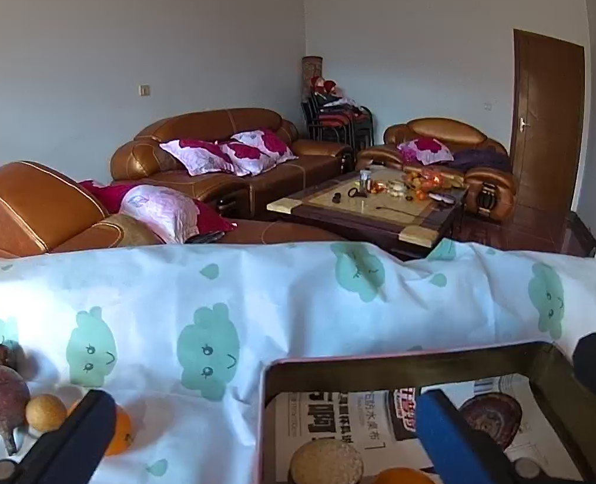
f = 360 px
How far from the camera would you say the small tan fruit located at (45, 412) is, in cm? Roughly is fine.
Estimated at 16cm.
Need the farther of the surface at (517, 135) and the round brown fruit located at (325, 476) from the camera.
The surface at (517, 135) lies farther out.
